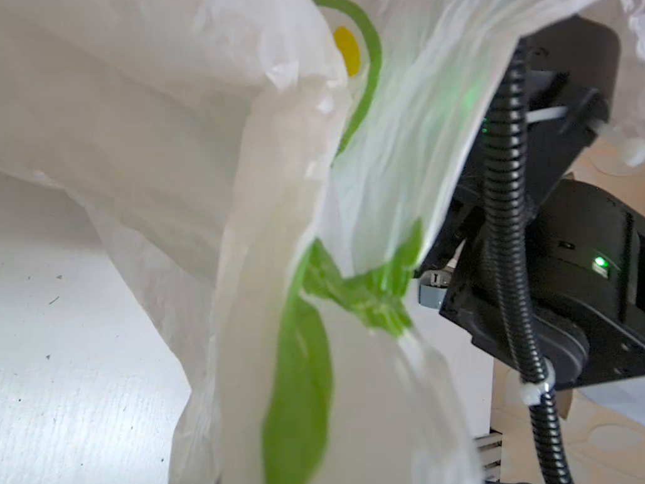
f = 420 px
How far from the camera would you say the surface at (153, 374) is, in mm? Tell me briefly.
Looks like 290 millimeters.
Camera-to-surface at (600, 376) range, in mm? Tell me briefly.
That's 200 millimeters.
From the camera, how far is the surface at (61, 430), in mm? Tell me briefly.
I'd estimate 244 millimeters.
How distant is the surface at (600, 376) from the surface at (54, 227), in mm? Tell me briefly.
Estimated: 284 millimeters.
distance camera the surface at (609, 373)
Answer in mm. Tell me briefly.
197 millimeters or so.
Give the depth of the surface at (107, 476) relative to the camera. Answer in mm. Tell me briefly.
Maybe 268 millimeters.
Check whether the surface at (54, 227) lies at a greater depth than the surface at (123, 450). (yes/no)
no
